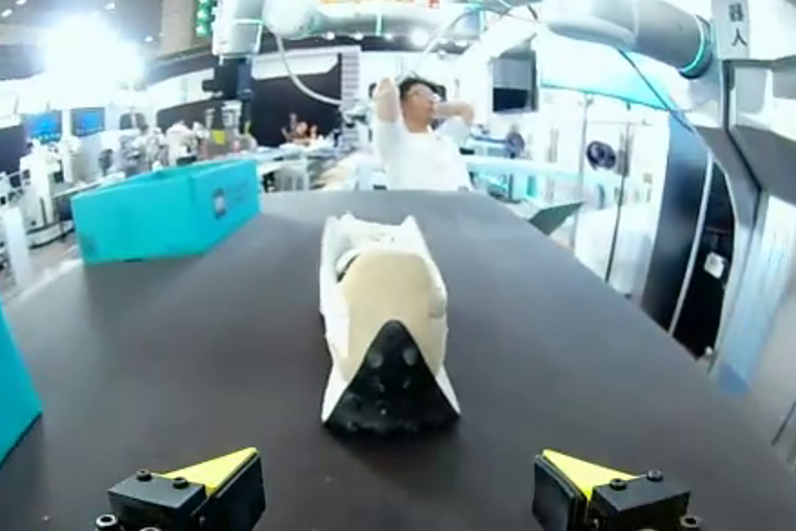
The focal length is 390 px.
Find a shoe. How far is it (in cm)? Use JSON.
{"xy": [382, 311], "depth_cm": 21.1}
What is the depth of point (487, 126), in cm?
573.6
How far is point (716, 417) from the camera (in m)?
0.244
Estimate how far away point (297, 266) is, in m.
0.539
